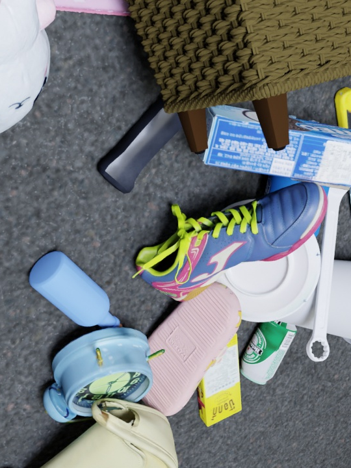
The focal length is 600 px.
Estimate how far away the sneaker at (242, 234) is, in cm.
65.9
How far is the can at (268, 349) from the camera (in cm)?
87.2
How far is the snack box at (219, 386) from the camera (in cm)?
86.0
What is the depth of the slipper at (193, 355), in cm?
76.5
